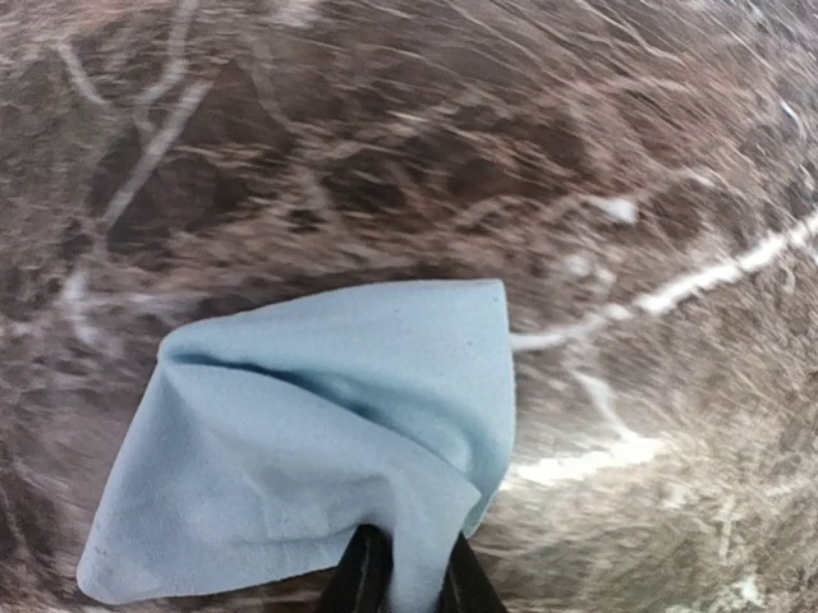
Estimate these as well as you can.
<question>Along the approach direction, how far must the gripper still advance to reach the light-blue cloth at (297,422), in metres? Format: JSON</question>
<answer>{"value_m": 0.009}</answer>
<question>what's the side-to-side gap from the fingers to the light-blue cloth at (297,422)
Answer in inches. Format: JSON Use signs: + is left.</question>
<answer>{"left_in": 0.9}</answer>
